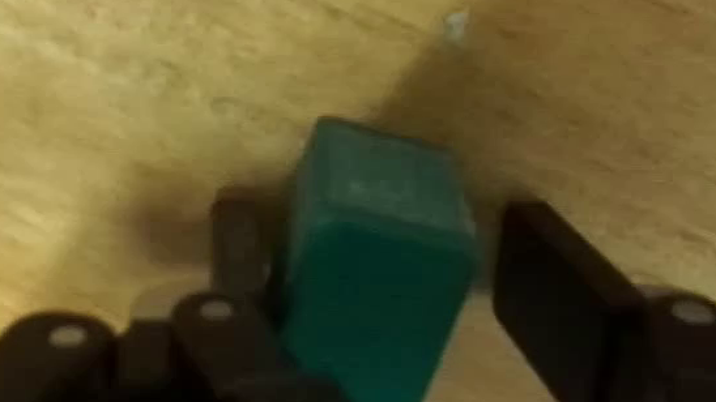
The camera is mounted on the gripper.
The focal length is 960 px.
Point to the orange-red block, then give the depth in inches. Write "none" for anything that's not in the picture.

none

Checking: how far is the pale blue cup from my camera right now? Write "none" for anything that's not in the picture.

none

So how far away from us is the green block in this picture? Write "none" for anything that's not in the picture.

5.8 inches

